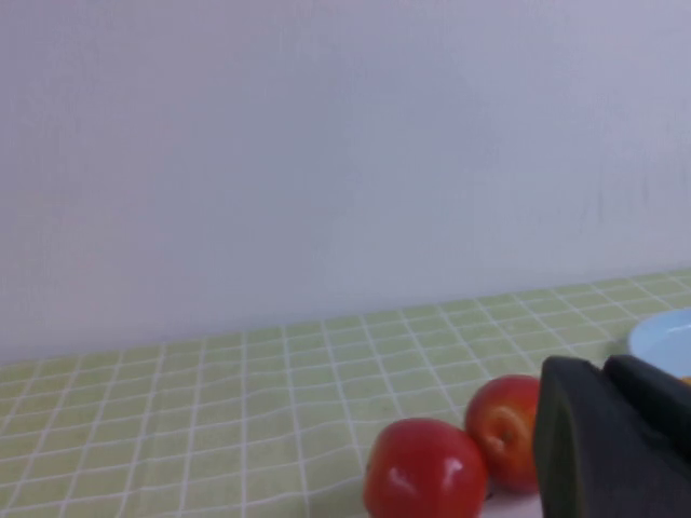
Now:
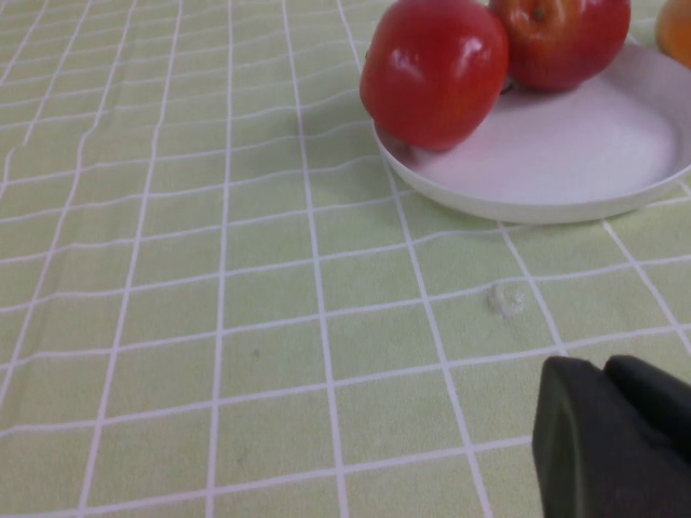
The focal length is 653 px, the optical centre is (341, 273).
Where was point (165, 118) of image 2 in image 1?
[185, 501]
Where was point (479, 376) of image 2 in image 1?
out of view
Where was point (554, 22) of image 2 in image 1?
[520, 444]
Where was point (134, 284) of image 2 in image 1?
out of view
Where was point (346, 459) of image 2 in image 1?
out of view
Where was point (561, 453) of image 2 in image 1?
on the gripper
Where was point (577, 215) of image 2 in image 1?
out of view
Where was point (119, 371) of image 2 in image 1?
out of view
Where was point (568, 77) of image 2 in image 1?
[538, 481]
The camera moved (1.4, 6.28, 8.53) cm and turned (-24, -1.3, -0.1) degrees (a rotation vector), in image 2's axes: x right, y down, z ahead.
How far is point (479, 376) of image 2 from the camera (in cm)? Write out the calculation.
Same point in image 1: out of view, so can't triangulate
Estimated depth: about 26.8 cm
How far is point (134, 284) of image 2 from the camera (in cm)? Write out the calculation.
Same point in image 1: out of view, so can't triangulate
Estimated depth: about 33.9 cm
